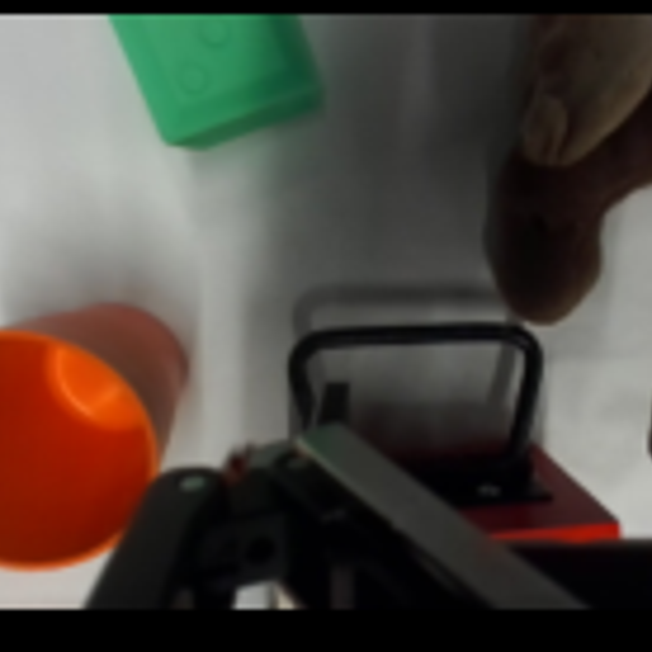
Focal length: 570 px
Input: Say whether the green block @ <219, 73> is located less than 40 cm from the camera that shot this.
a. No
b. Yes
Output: b
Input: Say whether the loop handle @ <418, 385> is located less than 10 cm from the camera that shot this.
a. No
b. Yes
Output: a
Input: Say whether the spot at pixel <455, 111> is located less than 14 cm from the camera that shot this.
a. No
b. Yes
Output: a
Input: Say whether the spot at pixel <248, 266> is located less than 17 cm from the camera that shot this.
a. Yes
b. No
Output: b
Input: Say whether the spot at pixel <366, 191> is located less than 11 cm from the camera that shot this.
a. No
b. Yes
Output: a
